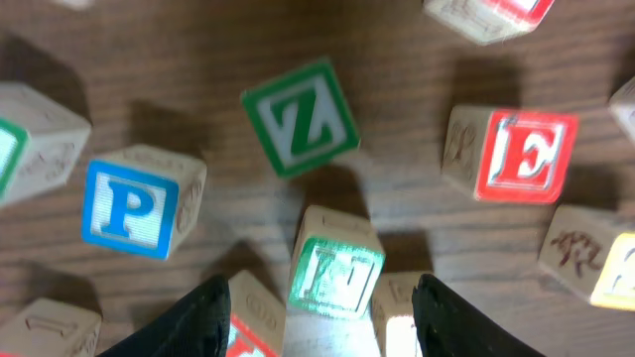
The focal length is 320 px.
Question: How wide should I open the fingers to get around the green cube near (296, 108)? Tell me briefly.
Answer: The breadth of the green cube near (296, 108) is about 29 mm.

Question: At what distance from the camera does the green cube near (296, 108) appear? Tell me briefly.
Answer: The green cube near (296, 108) is at a depth of 100 mm.

